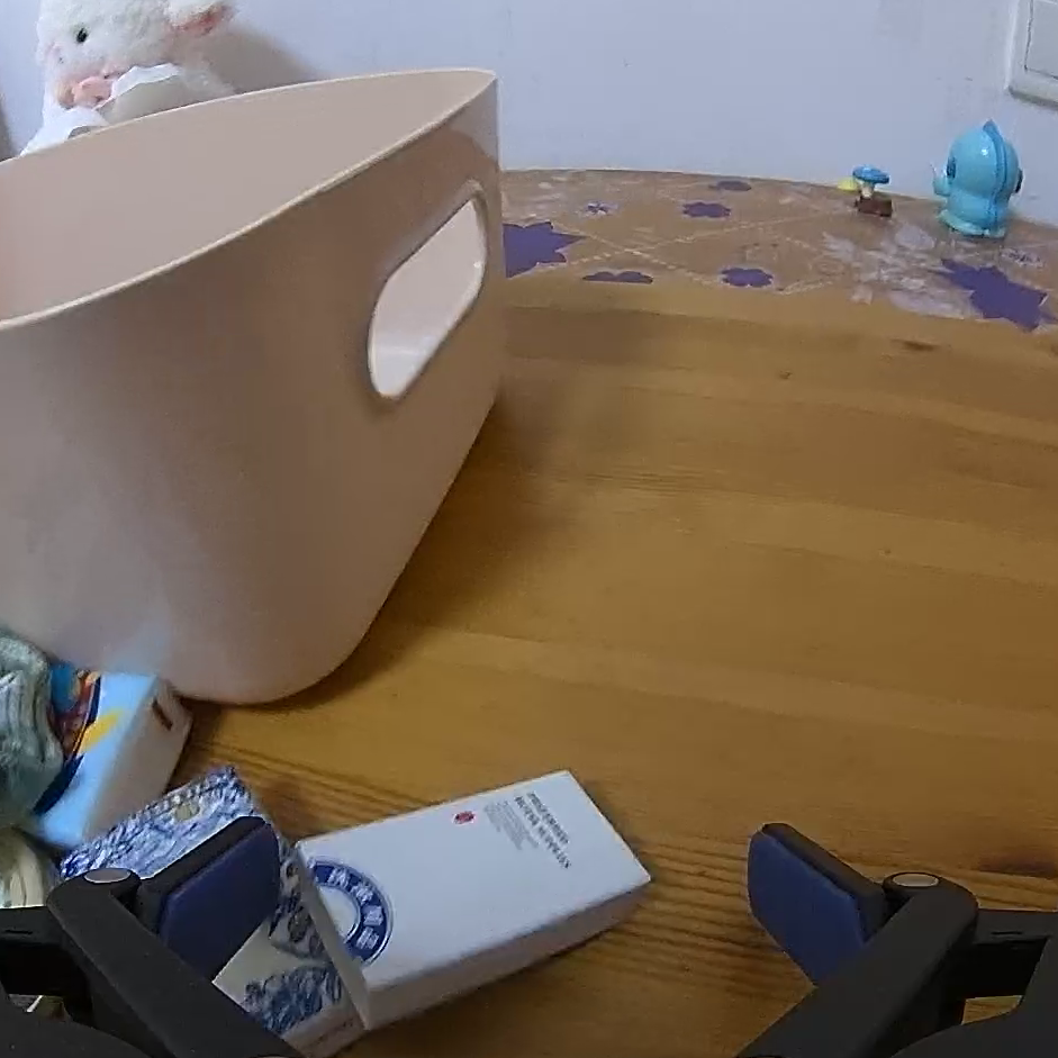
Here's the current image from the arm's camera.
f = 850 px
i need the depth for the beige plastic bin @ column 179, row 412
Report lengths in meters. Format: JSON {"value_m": 0.138}
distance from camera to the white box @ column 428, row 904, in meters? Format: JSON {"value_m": 0.145}
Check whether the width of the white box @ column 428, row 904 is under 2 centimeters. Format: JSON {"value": false}
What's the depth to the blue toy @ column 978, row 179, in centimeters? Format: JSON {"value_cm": 38.2}
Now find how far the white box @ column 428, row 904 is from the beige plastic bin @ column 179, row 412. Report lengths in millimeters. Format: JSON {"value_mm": 99}
